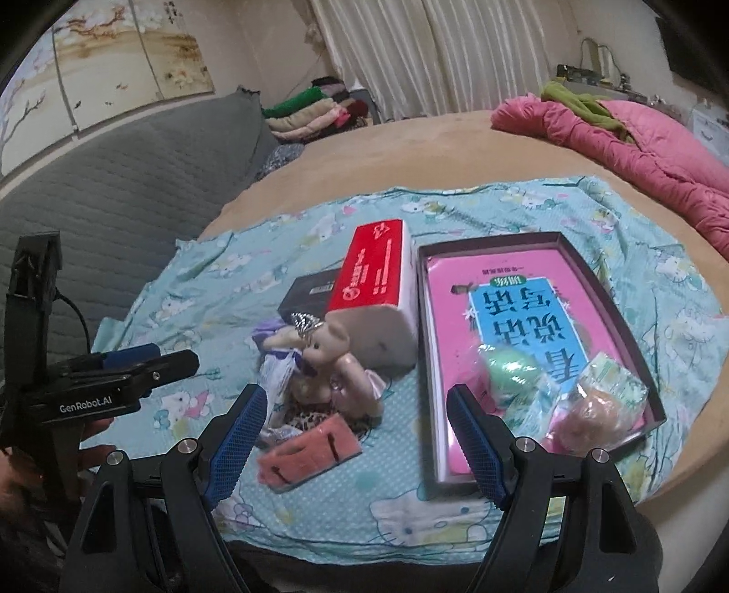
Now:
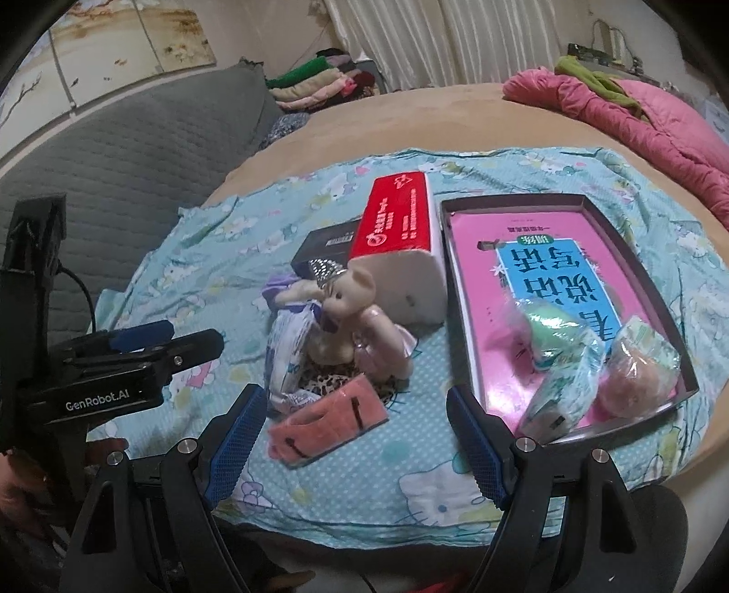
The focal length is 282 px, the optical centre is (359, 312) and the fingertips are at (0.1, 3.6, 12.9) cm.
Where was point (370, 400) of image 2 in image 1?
[344, 435]
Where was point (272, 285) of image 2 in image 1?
[261, 330]
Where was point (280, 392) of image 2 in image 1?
[267, 427]
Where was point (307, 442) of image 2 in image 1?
[290, 470]
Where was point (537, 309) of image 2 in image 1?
[498, 355]
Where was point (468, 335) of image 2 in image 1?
[437, 376]
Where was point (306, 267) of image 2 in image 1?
[290, 317]
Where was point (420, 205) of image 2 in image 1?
[393, 257]
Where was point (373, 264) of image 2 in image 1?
[347, 318]
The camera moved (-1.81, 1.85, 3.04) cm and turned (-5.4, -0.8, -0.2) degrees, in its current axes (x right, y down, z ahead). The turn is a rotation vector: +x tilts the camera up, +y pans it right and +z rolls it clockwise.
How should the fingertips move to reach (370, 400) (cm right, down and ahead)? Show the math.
Match in image 1: (344, 435)
Lens distortion: too large to triangulate
Depth by eye ~ 20.8 cm
Right of the camera ~ 0.9 cm
Down from the camera ~ 6.7 cm
From the fingertips = (right, down, depth) - fingertips = (0.9, 6.7, 20.8) - (0.1, 3.6, 12.9) = (0.8, 3.1, 7.9) cm
Between the fingers? no
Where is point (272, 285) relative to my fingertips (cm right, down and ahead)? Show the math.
Match in image 1: (261, 330)
Lens distortion: too large to triangulate
Depth by eye ~ 28.2 cm
Right of the camera ~ -9.1 cm
Down from the camera ~ -2.8 cm
From the fingertips = (right, down, depth) - fingertips = (-9.1, -2.8, 28.2) - (0.1, 3.6, 12.9) = (-9.2, -6.4, 15.3) cm
Between the fingers? no
